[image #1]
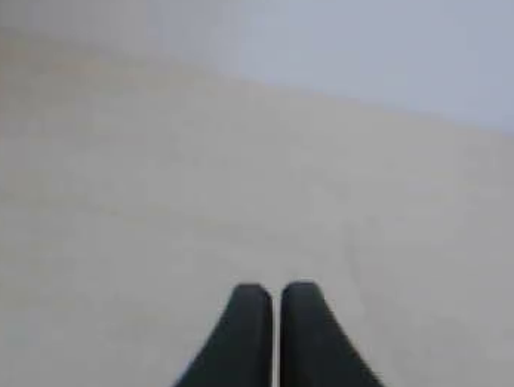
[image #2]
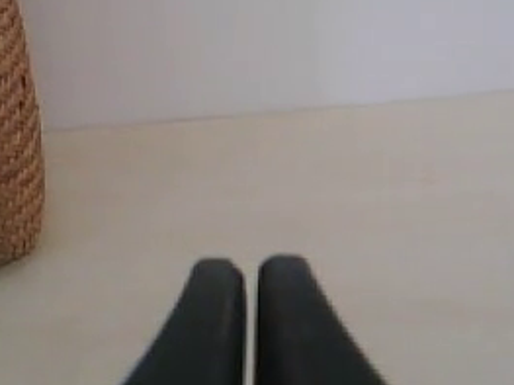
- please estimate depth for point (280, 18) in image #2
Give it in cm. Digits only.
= 71.7
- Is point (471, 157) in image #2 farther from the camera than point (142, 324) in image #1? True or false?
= True
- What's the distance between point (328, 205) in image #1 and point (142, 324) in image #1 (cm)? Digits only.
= 19.0
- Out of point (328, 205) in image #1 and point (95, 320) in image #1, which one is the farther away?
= point (328, 205) in image #1
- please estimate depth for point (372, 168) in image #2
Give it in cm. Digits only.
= 67.9
